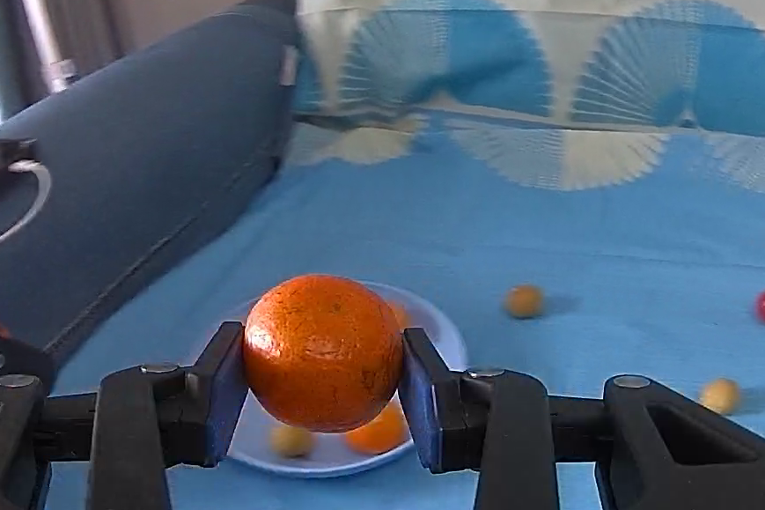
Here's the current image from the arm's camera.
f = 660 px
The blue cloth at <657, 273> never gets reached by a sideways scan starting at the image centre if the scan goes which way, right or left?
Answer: left
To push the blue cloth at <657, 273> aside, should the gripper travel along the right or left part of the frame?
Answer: right
